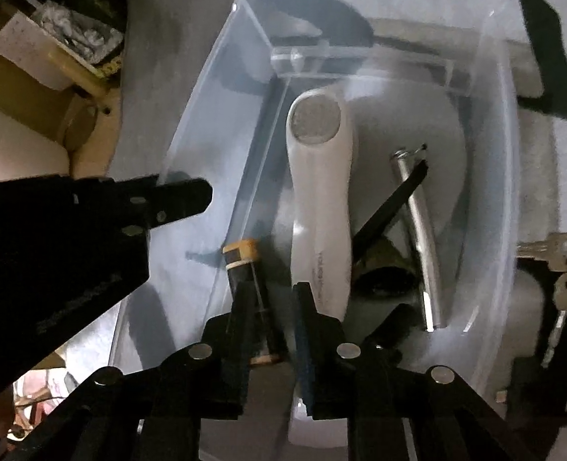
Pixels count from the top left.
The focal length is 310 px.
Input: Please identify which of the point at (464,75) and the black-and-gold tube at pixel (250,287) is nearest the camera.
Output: black-and-gold tube at pixel (250,287)
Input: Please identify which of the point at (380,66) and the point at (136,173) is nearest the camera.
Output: point at (380,66)
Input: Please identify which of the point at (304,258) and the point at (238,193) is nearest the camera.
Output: point at (304,258)
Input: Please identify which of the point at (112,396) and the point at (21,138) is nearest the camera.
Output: point at (112,396)
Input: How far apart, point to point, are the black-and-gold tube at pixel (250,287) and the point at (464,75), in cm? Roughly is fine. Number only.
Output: 19
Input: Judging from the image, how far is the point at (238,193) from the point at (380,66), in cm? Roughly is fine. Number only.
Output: 14
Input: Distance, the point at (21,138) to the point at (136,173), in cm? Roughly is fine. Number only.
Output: 16
